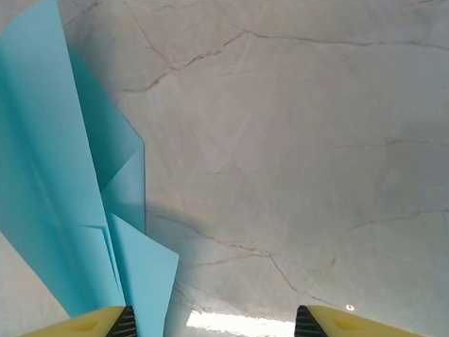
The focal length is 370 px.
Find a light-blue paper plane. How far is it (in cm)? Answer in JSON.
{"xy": [53, 156], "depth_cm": 17.3}
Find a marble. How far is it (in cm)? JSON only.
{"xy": [319, 102], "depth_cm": 13.1}
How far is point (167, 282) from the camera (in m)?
0.158
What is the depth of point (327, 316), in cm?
8.0
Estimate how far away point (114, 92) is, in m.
0.177
